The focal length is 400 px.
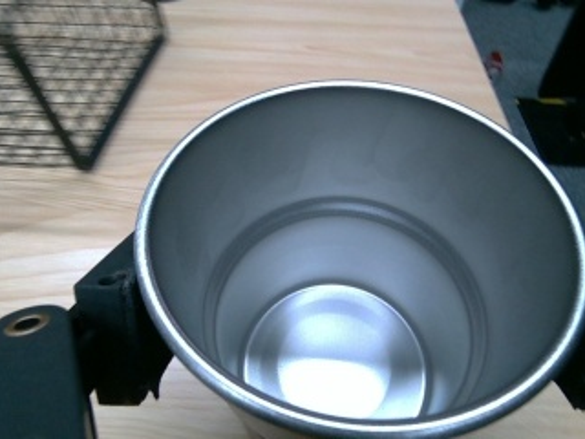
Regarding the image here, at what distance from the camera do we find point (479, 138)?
0.085m

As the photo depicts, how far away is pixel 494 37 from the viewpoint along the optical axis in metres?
1.541

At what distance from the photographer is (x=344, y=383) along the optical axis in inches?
4.10

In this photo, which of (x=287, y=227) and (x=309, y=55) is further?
(x=309, y=55)

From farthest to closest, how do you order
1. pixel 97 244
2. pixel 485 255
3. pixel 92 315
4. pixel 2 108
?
pixel 2 108, pixel 97 244, pixel 485 255, pixel 92 315

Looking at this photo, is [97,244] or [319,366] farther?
[97,244]

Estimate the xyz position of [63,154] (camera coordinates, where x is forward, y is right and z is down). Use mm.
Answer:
(213, -120, -34)

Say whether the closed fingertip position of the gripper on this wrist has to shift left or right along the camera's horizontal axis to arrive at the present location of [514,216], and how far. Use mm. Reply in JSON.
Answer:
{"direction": "right", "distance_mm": 33}

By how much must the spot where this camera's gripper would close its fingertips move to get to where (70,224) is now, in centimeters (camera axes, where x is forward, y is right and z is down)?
(7.2, -11.5, -0.6)

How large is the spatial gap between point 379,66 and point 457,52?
2.45 inches

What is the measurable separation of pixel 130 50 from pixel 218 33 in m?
0.063

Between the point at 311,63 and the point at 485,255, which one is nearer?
the point at 485,255

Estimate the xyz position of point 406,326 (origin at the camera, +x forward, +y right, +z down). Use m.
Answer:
(0.113, 0.033, 0.031)

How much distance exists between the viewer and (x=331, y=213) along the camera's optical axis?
10.8cm

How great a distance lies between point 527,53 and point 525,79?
0.191 m

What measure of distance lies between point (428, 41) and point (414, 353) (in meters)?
0.253

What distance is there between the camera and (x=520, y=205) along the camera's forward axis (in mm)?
80

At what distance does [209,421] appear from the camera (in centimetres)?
13.1

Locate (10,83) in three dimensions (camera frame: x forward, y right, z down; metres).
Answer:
(0.255, -0.177, -0.085)

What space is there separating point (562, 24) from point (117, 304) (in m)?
2.101

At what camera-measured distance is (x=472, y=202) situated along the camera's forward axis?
89 millimetres

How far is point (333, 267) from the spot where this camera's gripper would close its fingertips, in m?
0.009

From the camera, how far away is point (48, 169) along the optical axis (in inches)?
8.14

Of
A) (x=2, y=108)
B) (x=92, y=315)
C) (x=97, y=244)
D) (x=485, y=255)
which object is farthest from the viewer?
(x=2, y=108)

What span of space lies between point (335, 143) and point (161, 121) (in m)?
0.162

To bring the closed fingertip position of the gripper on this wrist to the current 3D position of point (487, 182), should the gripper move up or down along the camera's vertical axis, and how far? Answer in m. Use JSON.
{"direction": "up", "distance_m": 0.017}

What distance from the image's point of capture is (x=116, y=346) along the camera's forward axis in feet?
0.227
